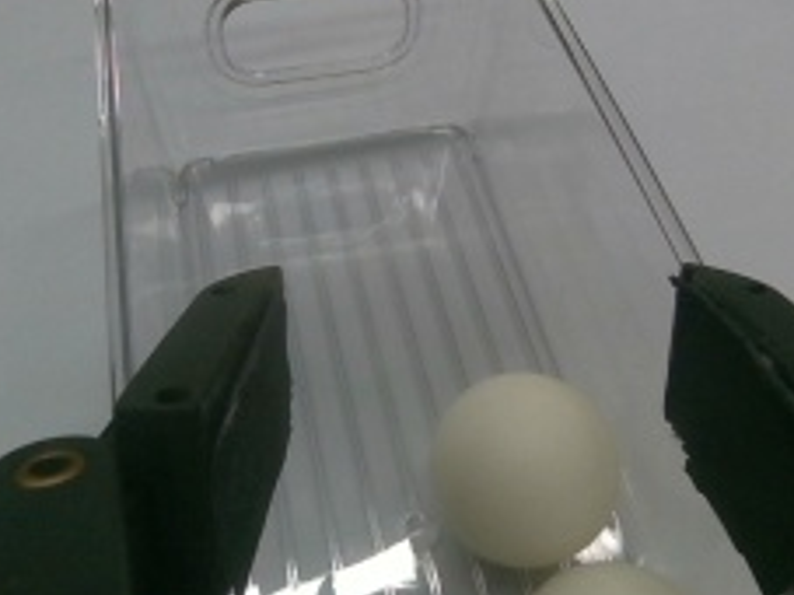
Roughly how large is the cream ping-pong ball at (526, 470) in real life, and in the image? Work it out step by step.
True size ≈ 3.8 cm
Edge pixels: (526, 376), (526, 565)
Size in pixels = 565 - 376 = 189 px
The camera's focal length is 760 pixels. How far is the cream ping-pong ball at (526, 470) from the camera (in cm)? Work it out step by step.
Distance from the camera = focal length · true size / size in pixels = 760 · 3.8 / 189 = 15.3 cm
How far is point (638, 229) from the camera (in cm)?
23.0
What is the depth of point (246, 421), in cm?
8.2
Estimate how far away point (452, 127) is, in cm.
24.7
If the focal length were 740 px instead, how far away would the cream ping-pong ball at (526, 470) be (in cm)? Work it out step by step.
Distance from the camera = focal length · true size / size in pixels = 740 · 3.8 / 189 = 14.9 cm
